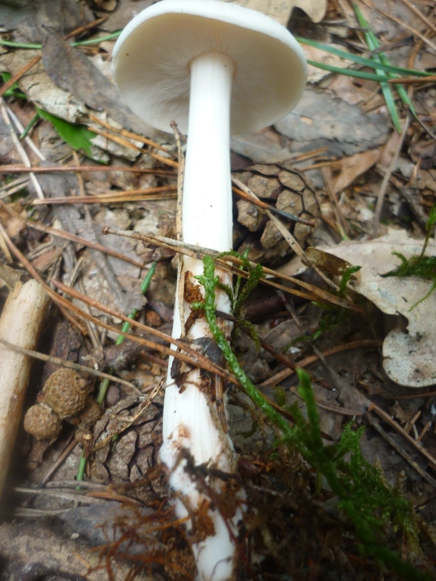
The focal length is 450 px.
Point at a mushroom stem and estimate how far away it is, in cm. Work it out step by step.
Pixel: (209, 155)
Endpoints: (200, 270), (211, 52)
Apparent span = √((211 − 200)² + (270 − 52)²) = 218 px
Physical span ≈ 7.6 cm
Distance from the camera = focal length × physical span ÷ apparent span = 450 × 7.6 ÷ 218 = 15.7 cm
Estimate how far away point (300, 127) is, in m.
0.212
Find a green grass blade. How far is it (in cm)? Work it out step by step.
Pixel: (362, 59)
Endpoints: (295, 37), (429, 75)
Apparent span = √((429 − 295)² + (75 − 37)²) = 139 px
Physical span ≈ 6.6 cm
Distance from the camera = focal length × physical span ÷ apparent span = 450 × 6.6 ÷ 139 = 21.4 cm
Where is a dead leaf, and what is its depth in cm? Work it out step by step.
Pixel: (332, 126)
Endpoints: (278, 121), (387, 133)
Apparent span = √((387 − 278)² + (133 − 121)²) = 110 px
Physical span ≈ 5.3 cm
Distance from the camera = focal length × physical span ÷ apparent span = 450 × 5.3 ÷ 110 = 21.7 cm
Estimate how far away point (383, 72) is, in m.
0.218
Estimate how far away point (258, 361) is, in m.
0.158
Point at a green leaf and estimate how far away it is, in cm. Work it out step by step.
Pixel: (71, 132)
Endpoints: (36, 108), (90, 146)
Apparent span = √((90 − 36)² + (146 − 108)²) = 66 px
Physical span ≈ 2.9 cm
Distance from the camera = focal length × physical span ÷ apparent span = 450 × 2.9 ÷ 66 = 19.8 cm
